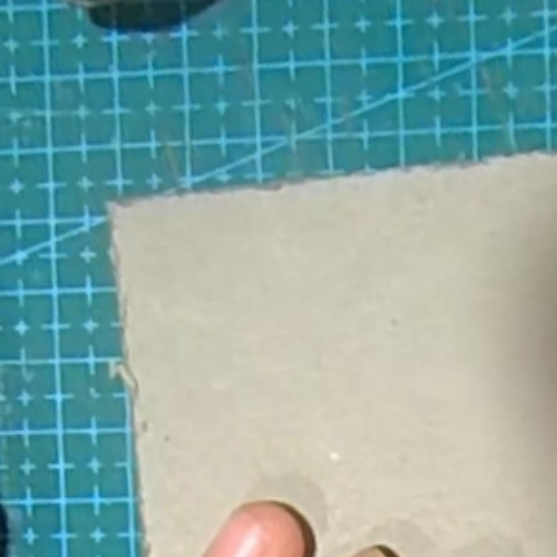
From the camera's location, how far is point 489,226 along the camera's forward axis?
0.503 ft

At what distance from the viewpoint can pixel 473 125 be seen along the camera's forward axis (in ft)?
0.51

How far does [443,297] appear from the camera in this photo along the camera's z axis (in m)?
0.15

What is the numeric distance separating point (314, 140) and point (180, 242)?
2.4 cm

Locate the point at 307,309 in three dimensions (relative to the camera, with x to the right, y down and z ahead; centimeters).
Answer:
(0.4, 0.4, 15.6)

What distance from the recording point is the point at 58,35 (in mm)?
166

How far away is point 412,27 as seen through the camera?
159 mm

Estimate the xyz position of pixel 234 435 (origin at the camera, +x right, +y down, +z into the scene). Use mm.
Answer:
(-6, 22, 156)

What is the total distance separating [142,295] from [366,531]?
1.80 inches

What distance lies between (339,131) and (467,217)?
2.2 centimetres

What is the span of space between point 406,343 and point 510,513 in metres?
0.03

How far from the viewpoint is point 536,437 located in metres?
0.15

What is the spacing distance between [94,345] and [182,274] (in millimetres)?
17

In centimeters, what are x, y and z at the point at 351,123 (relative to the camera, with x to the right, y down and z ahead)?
(1.0, -2.1, 15.9)

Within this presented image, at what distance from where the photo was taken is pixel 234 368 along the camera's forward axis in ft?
0.52

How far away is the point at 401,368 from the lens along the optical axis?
15.4 centimetres

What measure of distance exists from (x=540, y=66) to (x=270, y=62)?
0.123ft

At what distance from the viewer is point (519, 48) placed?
0.513 ft
